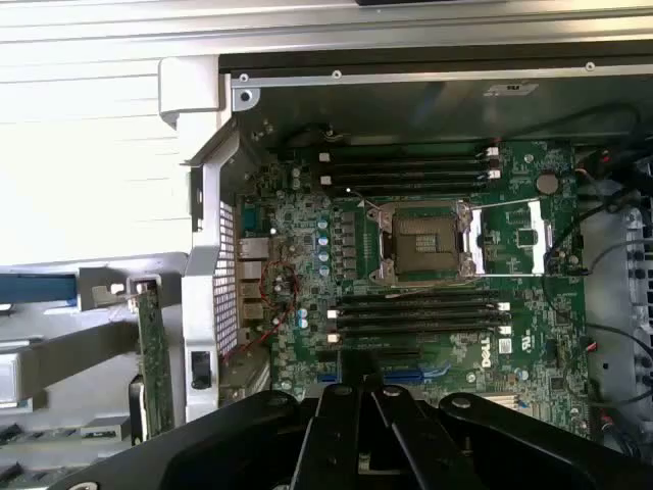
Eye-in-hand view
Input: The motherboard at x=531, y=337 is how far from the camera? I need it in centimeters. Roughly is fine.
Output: ~36 cm
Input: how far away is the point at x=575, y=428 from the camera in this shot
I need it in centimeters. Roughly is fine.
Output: ~36 cm
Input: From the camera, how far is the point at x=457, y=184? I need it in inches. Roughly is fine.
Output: ~14 in
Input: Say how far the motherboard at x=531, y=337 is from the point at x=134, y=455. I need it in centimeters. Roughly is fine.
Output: ~37 cm
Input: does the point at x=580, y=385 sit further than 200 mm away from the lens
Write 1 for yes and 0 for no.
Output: 1
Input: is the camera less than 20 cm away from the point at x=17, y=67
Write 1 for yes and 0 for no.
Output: 0
